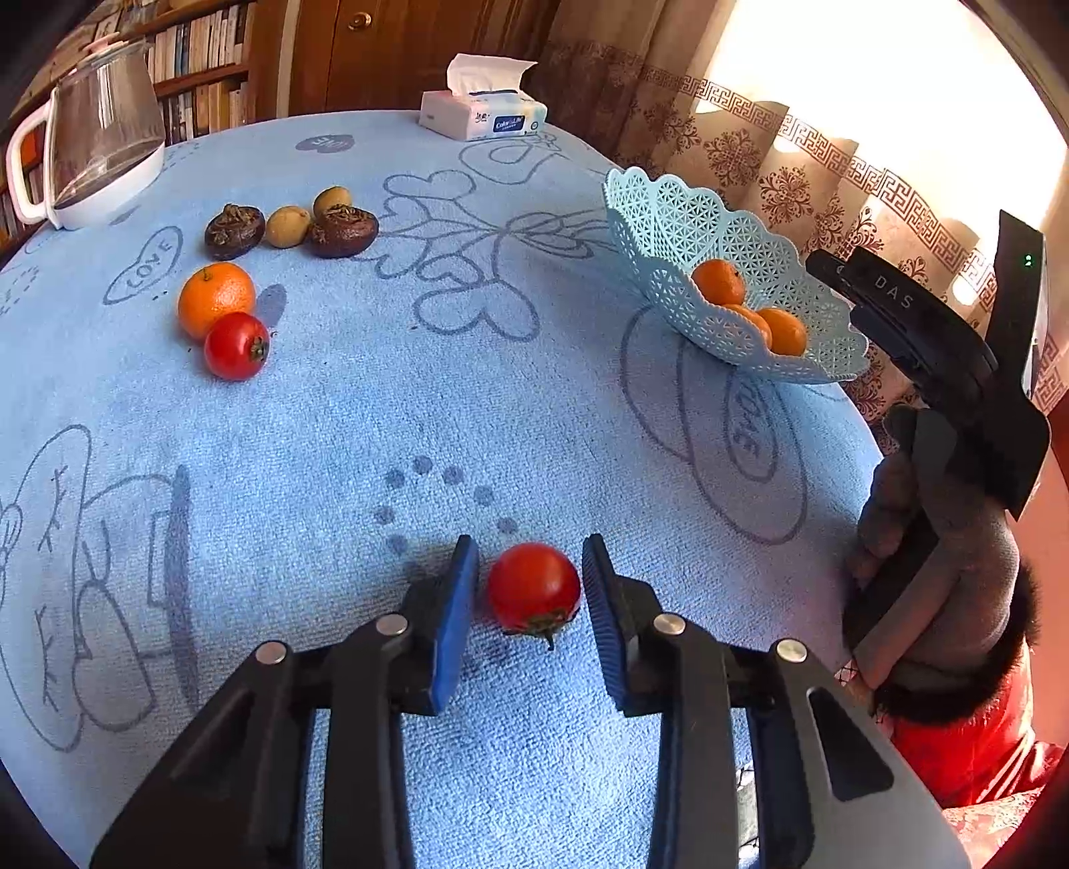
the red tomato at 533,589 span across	2.6 centimeters.
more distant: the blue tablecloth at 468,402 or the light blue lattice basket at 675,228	The light blue lattice basket.
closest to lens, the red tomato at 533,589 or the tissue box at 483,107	The red tomato.
